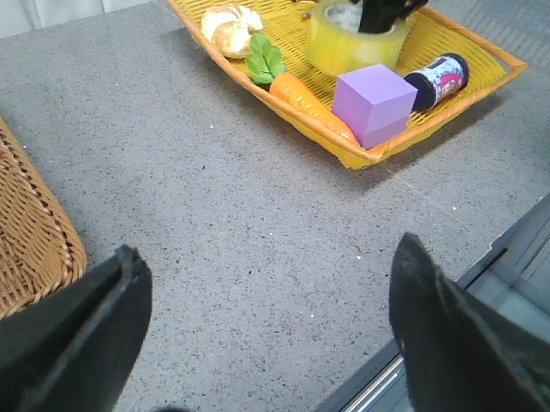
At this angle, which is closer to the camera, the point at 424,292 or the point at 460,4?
the point at 424,292

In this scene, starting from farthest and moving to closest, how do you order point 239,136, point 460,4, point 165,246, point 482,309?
point 460,4, point 239,136, point 165,246, point 482,309

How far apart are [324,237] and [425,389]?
307 mm

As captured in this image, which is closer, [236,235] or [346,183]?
[236,235]

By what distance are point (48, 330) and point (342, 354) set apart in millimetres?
284

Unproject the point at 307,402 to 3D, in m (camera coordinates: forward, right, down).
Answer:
(0.305, 0.022, 0.132)

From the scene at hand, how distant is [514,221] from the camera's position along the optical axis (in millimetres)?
423

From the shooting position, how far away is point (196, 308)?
34.8 cm

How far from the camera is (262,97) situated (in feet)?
1.457

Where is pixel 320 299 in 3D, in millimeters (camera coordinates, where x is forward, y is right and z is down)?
(358, 36, 75)

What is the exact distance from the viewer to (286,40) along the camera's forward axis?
0.623m

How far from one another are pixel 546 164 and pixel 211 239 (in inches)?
14.68

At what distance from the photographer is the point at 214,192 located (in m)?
0.433

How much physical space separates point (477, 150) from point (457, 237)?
139 mm

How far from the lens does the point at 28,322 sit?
0.245ft

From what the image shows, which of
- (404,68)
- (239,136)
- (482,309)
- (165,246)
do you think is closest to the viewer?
(482,309)

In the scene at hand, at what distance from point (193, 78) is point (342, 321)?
1.220ft

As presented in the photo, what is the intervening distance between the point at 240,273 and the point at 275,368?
3.27 inches

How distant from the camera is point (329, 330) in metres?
0.340

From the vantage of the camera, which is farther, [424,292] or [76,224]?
[76,224]

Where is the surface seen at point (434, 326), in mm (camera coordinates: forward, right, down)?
(91, 32, 24)

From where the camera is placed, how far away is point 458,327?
83 mm

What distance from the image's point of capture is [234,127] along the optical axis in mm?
501
